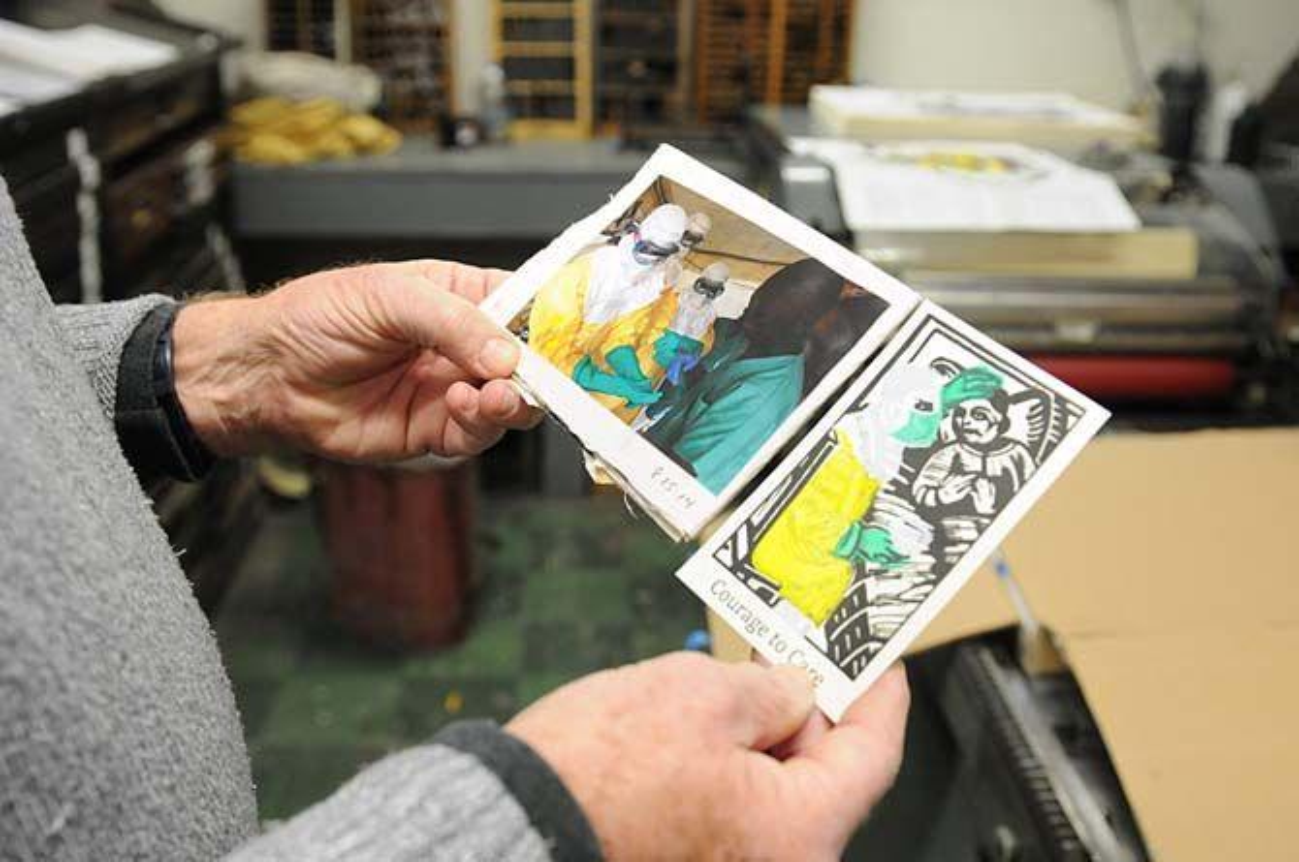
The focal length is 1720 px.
**What's the grasp width for the photograph seen at (702, 326)? No need to be exact.**
118 millimetres

